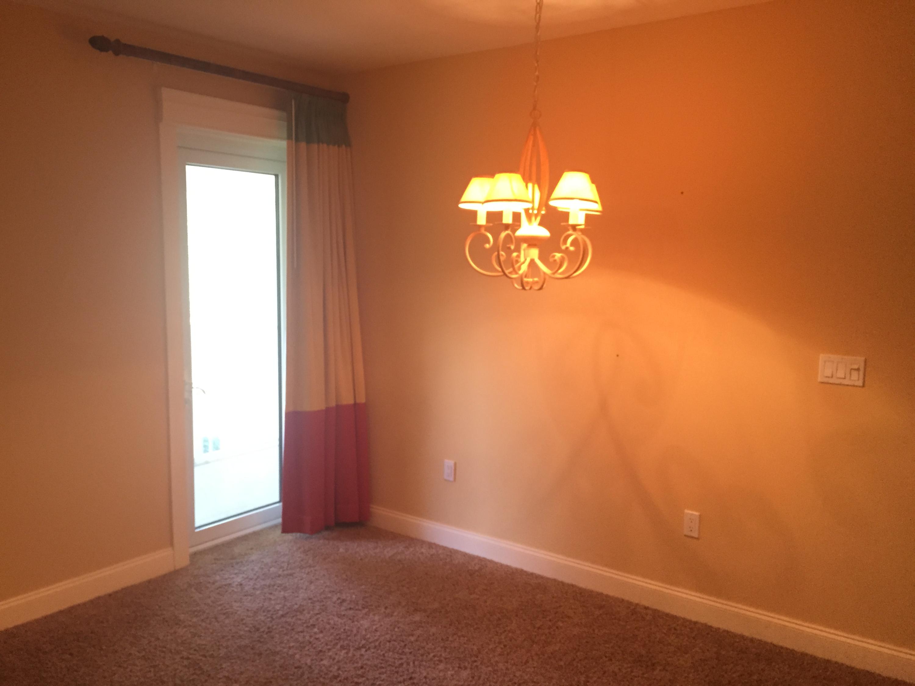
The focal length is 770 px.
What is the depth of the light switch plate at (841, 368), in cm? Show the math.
Edge pixels: (818, 367), (864, 371)
Real size: about 18.1 cm
Apparent size = sqrt((864 - 818)^2 + (371 - 367)^2) = 46 px
Distance = focal length * real size / apparent size = 770 * 18.1 / 46 = 303.0 cm
